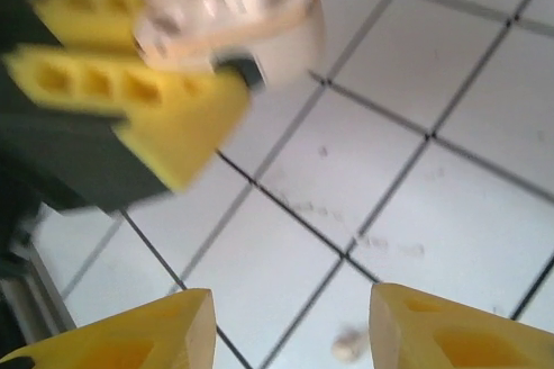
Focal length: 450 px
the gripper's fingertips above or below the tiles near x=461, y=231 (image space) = Below.
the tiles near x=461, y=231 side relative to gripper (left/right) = Right.
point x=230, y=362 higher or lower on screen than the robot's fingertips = Lower.
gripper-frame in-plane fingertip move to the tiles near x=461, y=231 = 4.2 inches to the right; 3.7 inches down.
